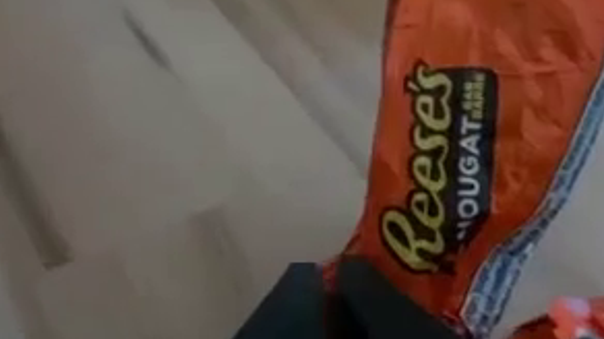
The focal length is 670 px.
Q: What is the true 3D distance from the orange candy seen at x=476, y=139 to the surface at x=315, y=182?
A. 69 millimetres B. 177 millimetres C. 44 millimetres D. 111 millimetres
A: C. 44 millimetres
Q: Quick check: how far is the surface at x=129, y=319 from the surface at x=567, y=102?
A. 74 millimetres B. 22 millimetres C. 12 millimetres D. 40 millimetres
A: A. 74 millimetres
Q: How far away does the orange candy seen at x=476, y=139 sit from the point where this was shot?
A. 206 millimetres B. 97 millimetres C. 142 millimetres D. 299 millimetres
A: B. 97 millimetres
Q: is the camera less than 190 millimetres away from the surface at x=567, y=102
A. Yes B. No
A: A. Yes
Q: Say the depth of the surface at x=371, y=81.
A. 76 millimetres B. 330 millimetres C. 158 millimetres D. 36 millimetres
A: C. 158 millimetres
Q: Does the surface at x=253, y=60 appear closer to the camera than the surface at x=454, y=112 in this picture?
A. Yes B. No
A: B. No
